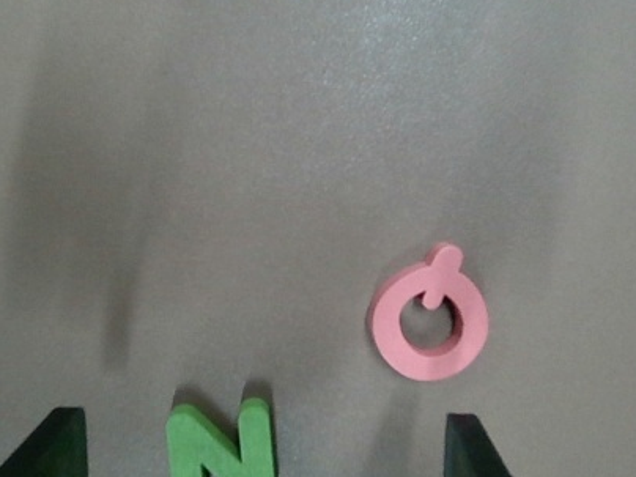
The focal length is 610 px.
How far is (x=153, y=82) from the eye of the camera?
170mm

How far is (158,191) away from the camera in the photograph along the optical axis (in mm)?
173

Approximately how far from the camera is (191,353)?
17.9 cm

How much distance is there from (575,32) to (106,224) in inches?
5.76

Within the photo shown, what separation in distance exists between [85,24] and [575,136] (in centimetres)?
14.4

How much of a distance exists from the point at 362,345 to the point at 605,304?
0.242 ft

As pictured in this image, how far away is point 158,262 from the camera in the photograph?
0.176 meters

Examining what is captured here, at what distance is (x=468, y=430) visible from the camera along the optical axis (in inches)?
5.55

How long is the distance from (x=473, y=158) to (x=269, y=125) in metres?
0.060

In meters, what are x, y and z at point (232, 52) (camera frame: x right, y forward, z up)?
(-0.024, 0.170, 0.053)

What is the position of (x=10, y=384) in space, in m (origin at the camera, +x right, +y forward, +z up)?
(-0.090, 0.177, -0.043)

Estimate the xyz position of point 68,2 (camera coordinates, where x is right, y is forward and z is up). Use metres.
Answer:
(-0.070, 0.166, 0.066)

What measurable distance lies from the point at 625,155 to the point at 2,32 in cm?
18.3

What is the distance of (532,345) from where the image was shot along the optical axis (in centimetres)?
18.5

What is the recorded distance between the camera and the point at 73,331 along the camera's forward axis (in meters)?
0.176

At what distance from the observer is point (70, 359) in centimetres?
17.7

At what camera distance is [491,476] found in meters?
0.122
